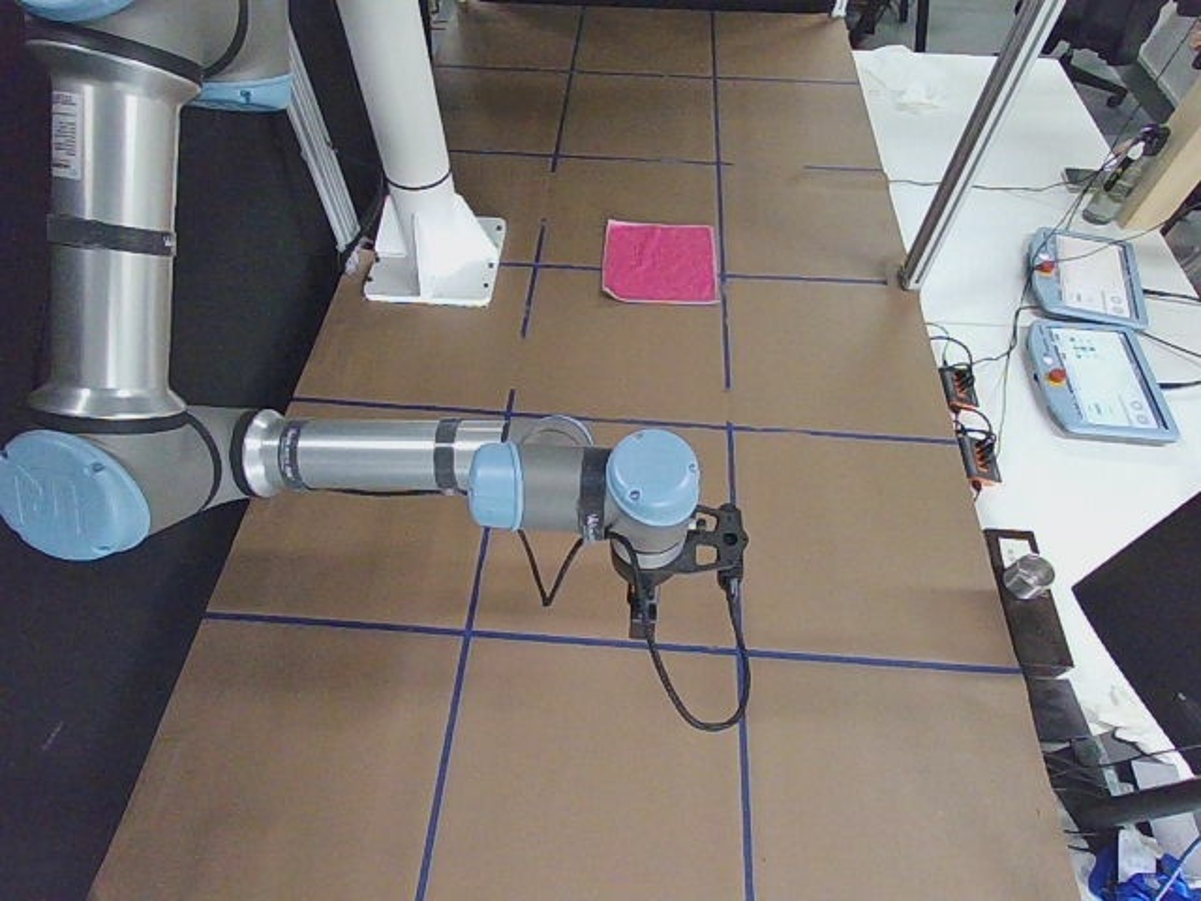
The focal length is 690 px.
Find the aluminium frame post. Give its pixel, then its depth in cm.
(1031, 29), 101.6 cm
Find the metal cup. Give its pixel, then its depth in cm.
(1031, 577), 107.9 cm
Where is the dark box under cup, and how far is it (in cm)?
(1040, 637), 105.5 cm
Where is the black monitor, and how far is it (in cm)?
(1145, 599), 88.3 cm
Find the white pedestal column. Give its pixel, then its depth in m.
(428, 246), 1.362 m
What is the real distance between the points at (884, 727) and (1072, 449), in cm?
74.9
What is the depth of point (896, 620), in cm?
103.2
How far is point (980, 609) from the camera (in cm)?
104.1
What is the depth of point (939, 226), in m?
1.298
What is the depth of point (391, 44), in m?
1.063
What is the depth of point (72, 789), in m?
0.921
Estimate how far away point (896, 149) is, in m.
1.907
